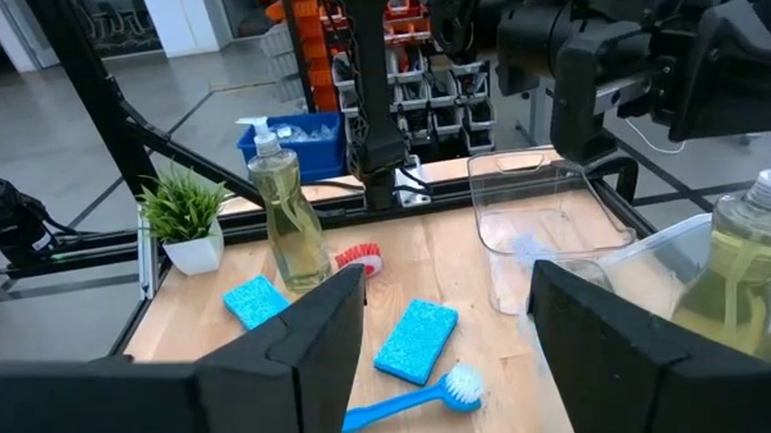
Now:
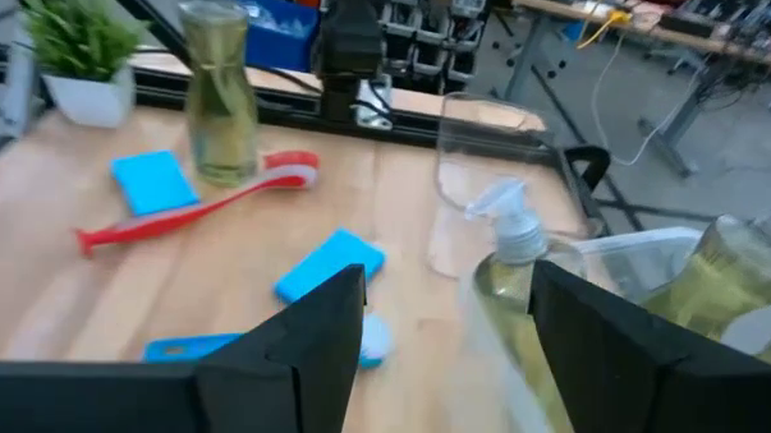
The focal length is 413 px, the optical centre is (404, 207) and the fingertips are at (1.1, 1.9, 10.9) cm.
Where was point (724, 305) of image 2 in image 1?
[759, 268]
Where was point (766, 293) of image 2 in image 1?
out of view
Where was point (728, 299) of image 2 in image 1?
[759, 263]
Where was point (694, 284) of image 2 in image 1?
[727, 257]
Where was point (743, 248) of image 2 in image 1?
[748, 219]
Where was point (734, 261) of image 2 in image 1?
[746, 232]
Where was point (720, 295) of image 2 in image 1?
[752, 261]
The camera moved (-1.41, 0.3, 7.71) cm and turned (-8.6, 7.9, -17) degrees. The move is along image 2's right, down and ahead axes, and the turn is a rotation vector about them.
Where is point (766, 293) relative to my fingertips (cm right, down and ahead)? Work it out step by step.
Match in image 1: out of view, so can't triangulate
Depth ≈ 25.5 cm
Right of the camera ≈ 22.7 cm
Down from the camera ≈ 5.4 cm
From the fingertips = (right, down, depth) - fingertips = (22.7, 5.4, 25.5) - (1.1, 1.9, 10.9) = (21.6, 3.5, 14.6) cm
Is that point where the fingertips would close? no
